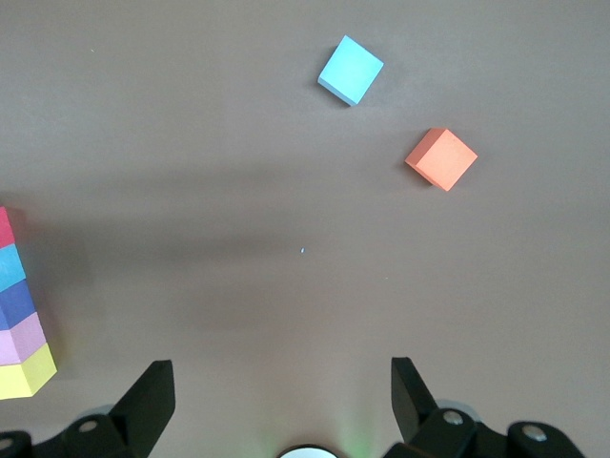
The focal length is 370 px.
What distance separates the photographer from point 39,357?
609 millimetres

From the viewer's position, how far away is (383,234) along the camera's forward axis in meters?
0.58

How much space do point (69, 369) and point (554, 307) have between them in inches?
33.48

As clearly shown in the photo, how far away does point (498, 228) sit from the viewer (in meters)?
0.58

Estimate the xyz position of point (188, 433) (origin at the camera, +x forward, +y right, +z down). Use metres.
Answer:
(0.687, -0.224, 0.382)

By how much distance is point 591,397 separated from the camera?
0.67 m

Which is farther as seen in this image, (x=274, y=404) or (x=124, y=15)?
(x=274, y=404)

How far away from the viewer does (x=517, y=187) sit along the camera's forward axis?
0.56 m

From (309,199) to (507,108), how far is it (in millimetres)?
319

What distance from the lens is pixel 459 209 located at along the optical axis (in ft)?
1.88

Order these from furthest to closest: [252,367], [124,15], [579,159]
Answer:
1. [252,367]
2. [579,159]
3. [124,15]

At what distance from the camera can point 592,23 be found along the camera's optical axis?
1.648ft

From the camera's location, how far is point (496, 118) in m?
0.54

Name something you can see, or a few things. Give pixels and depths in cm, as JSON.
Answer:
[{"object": "loose light blue cube", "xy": [350, 69], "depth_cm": 46.2}, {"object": "orange cube", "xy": [441, 157], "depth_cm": 49.3}]

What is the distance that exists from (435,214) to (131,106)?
481mm

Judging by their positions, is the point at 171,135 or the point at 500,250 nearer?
the point at 171,135

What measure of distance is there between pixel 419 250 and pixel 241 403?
42.0cm

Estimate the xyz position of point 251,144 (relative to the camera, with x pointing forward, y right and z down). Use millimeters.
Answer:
(544, -83, -127)
